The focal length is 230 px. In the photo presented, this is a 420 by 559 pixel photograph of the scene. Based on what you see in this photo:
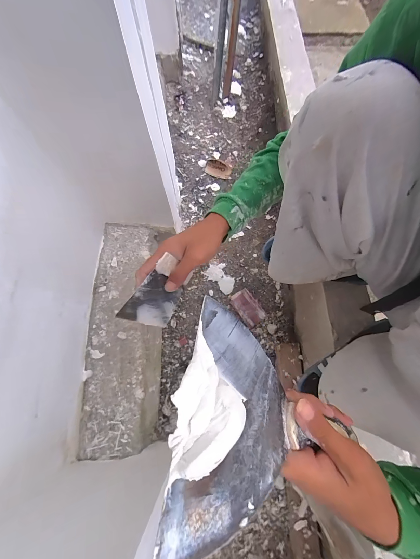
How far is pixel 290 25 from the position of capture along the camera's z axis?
92.6 cm

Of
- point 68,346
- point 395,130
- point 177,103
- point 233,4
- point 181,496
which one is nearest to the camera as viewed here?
point 181,496

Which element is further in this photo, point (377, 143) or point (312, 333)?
point (312, 333)

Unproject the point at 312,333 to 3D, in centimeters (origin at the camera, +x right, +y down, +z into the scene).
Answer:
(28.2, 14.8, 64.1)

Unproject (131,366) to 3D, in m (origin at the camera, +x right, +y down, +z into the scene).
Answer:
(-0.190, 0.209, 0.569)

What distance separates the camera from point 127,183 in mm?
519

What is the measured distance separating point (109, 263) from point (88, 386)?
0.31m

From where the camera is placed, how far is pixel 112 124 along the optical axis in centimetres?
40.7

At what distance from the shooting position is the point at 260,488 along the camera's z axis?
6.19 inches

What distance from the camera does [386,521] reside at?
0.18 m

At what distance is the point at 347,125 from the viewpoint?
185mm

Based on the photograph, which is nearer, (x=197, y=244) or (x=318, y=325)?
(x=197, y=244)

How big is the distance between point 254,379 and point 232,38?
114.6cm

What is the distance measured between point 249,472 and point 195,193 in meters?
0.90

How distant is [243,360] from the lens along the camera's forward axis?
19.0 cm

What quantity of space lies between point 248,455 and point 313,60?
2412mm

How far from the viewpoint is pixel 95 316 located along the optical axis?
0.60 meters

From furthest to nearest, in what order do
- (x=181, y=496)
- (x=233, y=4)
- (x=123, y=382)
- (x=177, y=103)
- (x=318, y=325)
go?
(x=177, y=103) → (x=233, y=4) → (x=318, y=325) → (x=123, y=382) → (x=181, y=496)

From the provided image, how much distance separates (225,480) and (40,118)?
505mm

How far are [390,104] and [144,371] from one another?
2.004 ft

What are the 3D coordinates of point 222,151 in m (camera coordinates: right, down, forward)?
(0.051, -0.537, 0.977)

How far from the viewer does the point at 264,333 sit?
80.5 centimetres

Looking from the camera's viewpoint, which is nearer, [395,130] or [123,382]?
[395,130]
